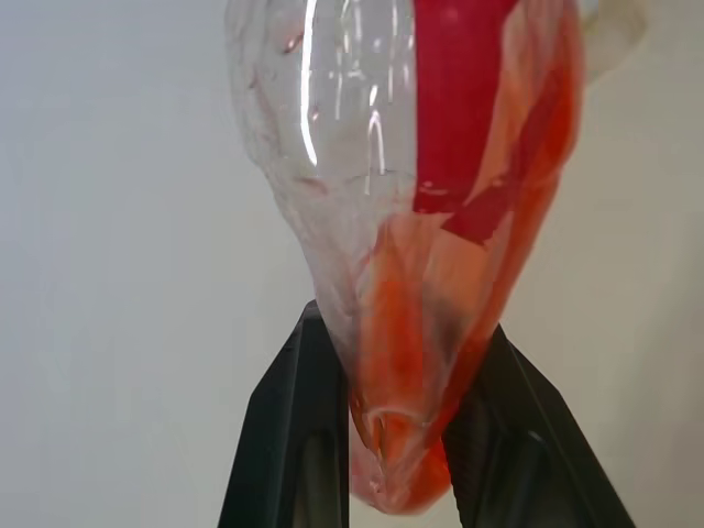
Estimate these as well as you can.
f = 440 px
As far as I can tell, the point at (528, 373) is 68 millimeters from the camera.
From the viewpoint of this photo, the point at (326, 338) is 69 millimeters away.
From the viewpoint of this photo, the point at (406, 480) is 75 millimeters away.
